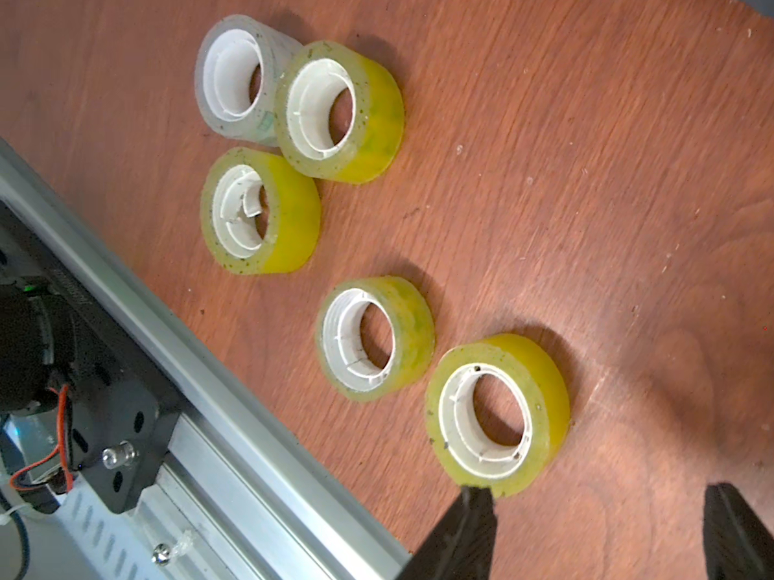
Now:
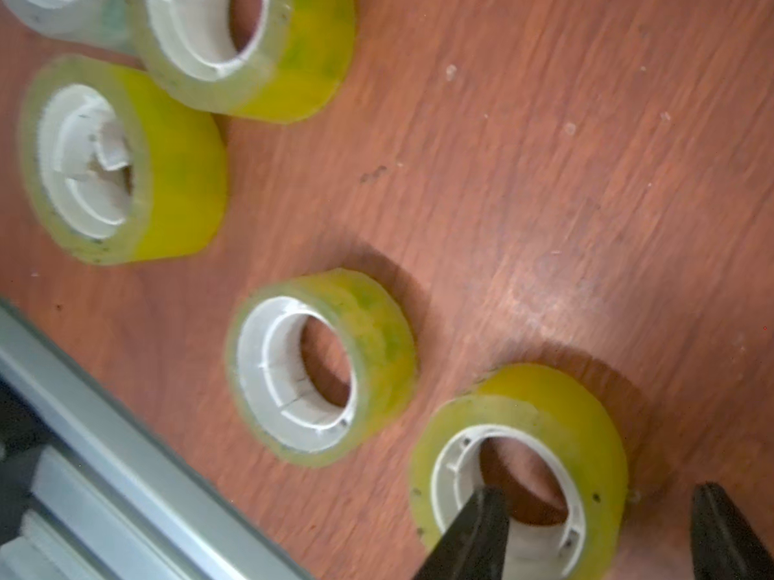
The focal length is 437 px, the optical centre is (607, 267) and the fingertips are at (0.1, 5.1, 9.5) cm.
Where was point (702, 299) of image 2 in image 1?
[610, 285]
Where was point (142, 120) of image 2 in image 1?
[277, 184]
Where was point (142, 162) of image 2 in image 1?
[274, 209]
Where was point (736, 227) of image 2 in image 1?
[628, 237]
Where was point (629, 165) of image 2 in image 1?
[564, 201]
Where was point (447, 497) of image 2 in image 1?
[449, 418]
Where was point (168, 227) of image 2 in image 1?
[284, 251]
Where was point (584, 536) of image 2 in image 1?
[531, 435]
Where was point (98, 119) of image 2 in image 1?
[247, 185]
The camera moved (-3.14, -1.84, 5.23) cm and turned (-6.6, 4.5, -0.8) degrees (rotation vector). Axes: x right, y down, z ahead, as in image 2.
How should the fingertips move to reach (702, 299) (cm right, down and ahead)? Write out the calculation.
Match in image 1: (610, 285)
Lens distortion: small
Without the rotation = (610, 285) rotated by (6.6, -4.5, 0.8) degrees = (576, 234)
Disparity in x = 576 - 702 = -126 px
Pixels from centre = 576 - 607 = -31 px
Depth = (focal length * move right - pixels from centre * move ahead) / disparity = (437 * (-3.14) - (-31) * 5.23) / (-126) = (-1372.18 - (-162.13)) / (-126) = -1210.05 / (-126) = 9.6 cm
Right of the camera = (x - centre x) * depth / focal length = (702 - 607) * 9.6 / 437 = 2.1 cm
Down from the camera = (y - centre y) * depth / focal length = (299 - 267) * 9.6 / 437 = 0.7 cm
From the fingertips = (right, down, depth) - fingertips = (2.1, 0.7, 9.6) - (0.1, 5.1, 9.5) = (2.0, -4.4, 0.1) cm
Between the fingers? no
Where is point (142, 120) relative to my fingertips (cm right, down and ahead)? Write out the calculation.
Match in image 1: (277, 184)
Lens distortion: small
Without the rotation = (277, 184) rotated by (6.6, -4.5, 0.8) degrees = (209, 117)
Disparity in x = 209 - 142 = 67 px
Pixels from centre = 209 - 607 = -398 px
Depth = (focal length * move right - pixels from centre * move ahead) / disparity = (437 * (-3.14) - (-398) * 5.23) / 67 = (-1372.18 - (-2081.54)) / 67 = 709.36 / 67 = 10.6 cm
Right of the camera ≈ -11.3 cm
Down from the camera ≈ -3.3 cm
From the fingertips = (right, down, depth) - fingertips = (-11.3, -3.3, 10.6) - (0.1, 5.1, 9.5) = (-11.4, -8.4, 1.1) cm
Between the fingers? no
